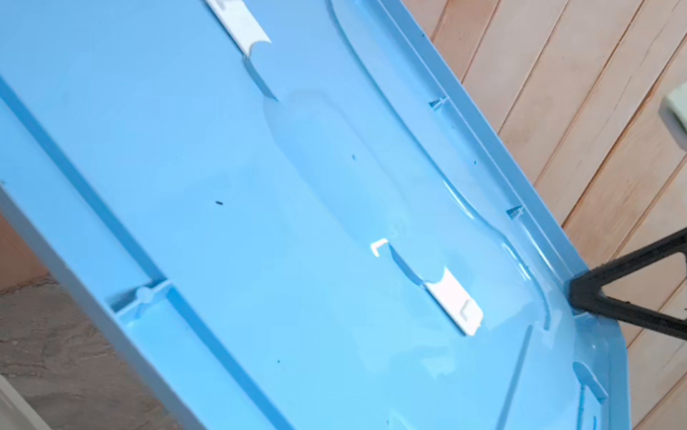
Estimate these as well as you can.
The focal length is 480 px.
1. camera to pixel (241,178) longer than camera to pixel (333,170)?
No
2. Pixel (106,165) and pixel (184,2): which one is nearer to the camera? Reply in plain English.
Should be pixel (106,165).
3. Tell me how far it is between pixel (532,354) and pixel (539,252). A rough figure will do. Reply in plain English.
It comes to 3 in.
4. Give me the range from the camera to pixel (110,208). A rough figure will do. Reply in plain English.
4 in, roughly.
